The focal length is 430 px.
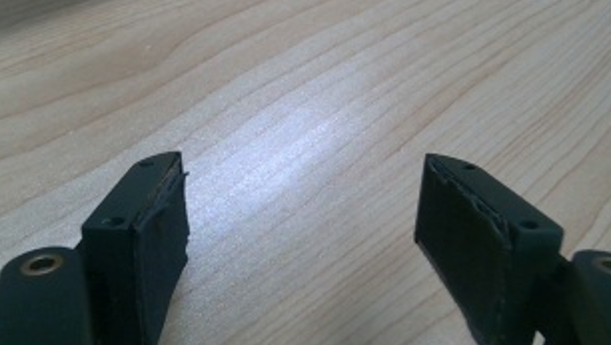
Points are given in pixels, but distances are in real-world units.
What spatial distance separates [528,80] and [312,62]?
97mm

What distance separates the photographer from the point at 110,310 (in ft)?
0.23

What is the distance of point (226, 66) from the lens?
0.15 meters

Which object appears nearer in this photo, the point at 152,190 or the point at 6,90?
the point at 152,190

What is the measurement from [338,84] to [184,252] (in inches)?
3.27

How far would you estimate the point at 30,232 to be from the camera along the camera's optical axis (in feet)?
0.35

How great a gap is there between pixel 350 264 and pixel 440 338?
3.4cm

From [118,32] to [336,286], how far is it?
0.11 meters

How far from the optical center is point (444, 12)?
196 mm

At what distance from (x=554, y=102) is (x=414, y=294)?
0.374 feet

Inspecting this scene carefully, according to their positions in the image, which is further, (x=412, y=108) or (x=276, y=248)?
(x=412, y=108)

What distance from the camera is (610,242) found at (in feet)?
0.54

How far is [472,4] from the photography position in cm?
20.5

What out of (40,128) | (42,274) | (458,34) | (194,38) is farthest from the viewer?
(458,34)

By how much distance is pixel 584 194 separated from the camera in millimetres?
171

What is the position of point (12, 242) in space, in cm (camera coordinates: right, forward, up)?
(-7.5, 10.4, -1.8)

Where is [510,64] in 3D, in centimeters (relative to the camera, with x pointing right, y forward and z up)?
(8.7, 19.3, 4.6)

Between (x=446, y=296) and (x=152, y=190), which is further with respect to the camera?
(x=446, y=296)

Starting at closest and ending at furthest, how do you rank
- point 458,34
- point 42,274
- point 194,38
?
point 42,274, point 194,38, point 458,34

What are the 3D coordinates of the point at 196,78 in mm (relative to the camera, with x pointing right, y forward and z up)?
(-36, 143, 31)

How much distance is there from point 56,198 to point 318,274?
75mm

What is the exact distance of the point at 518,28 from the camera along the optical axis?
20.7 cm

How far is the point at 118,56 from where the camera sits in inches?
5.43
